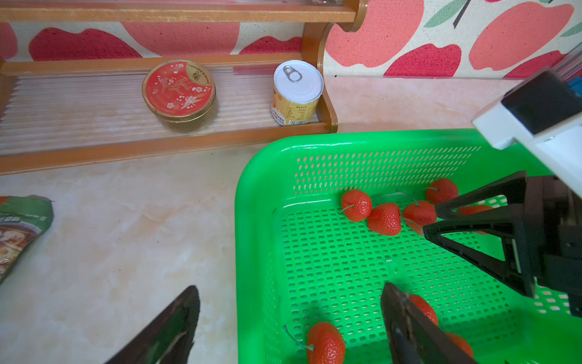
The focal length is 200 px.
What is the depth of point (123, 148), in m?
0.26
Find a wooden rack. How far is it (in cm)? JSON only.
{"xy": [235, 135], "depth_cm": 29.5}
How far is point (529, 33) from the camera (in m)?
0.43
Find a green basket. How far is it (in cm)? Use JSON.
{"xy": [316, 266], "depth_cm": 25.0}
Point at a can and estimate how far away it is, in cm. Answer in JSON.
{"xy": [298, 89], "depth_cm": 29.2}
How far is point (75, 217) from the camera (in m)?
0.25
